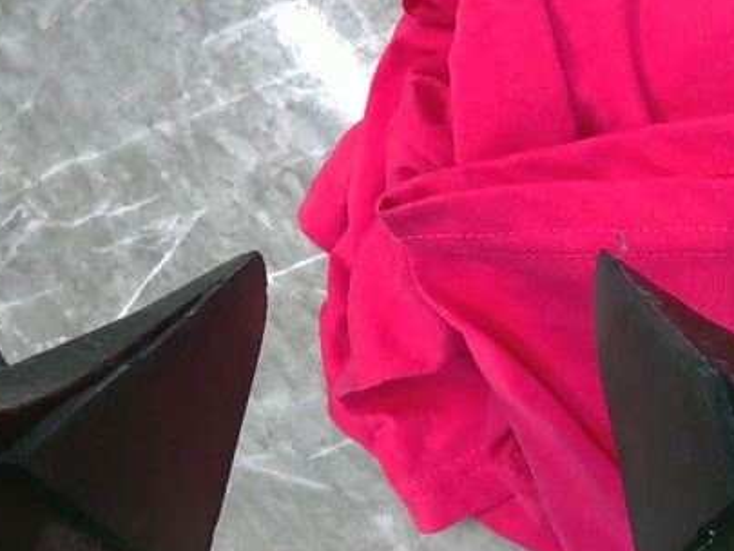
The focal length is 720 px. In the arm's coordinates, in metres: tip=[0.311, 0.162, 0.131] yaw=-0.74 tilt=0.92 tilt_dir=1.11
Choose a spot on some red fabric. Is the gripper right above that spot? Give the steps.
Red fabric: pixel (700, 78)
Where the gripper would land: (495, 251)
Gap right in the picture ≈ 0.053 m
Gap up in the picture ≈ 0.046 m
Picture right, in the arm's axes = (cos(yaw), sin(yaw)) = (cos(-0.74), sin(-0.74)) = (0.738, -0.674)
Picture up, in the arm's axes = (-sin(yaw), cos(yaw)) = (0.674, 0.738)
Move = gap right * picture right + gap up * picture up = 0.053 * (0.738, -0.674) + 0.046 * (0.674, 0.738) = (0.070, -0.002) m
Target = tip + move = (0.311, 0.162) + (0.070, -0.002) = (0.381, 0.160) m
Distance to move = sqrt(0.070^2 + (-0.002)^2) = 0.070 m
Lined up (within 0.02 m)? 0.070 >= 0.02, so no
